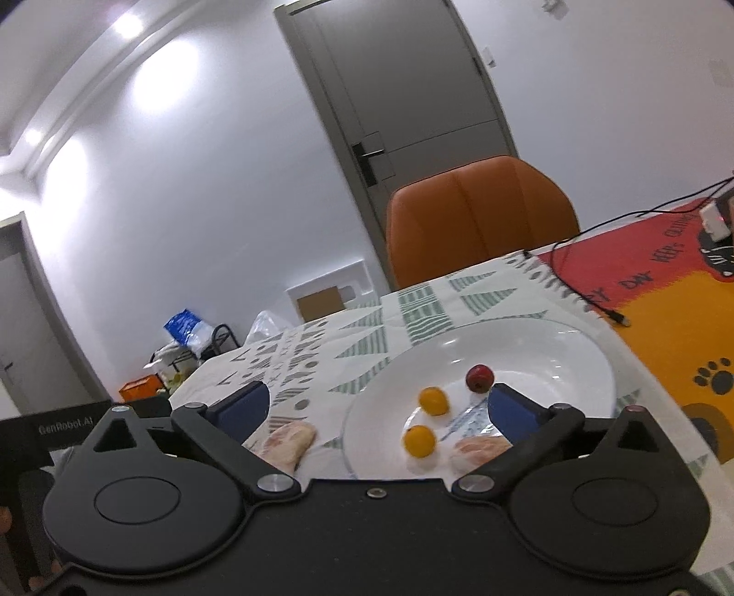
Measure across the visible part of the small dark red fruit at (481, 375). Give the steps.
Real size: about 2.3 cm
Endpoints: (471, 390), (488, 367)
Apparent size = sqrt((488 - 471)^2 + (390 - 367)^2) = 29 px
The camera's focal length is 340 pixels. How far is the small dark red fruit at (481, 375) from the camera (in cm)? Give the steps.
Depth = focal length * real size / apparent size = 340 * 2.3 / 29 = 27.0 cm
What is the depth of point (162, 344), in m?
2.000
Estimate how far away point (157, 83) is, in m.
1.400
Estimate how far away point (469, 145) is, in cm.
153.6
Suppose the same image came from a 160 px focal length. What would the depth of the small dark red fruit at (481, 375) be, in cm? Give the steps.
Depth = focal length * real size / apparent size = 160 * 2.3 / 29 = 12.7 cm
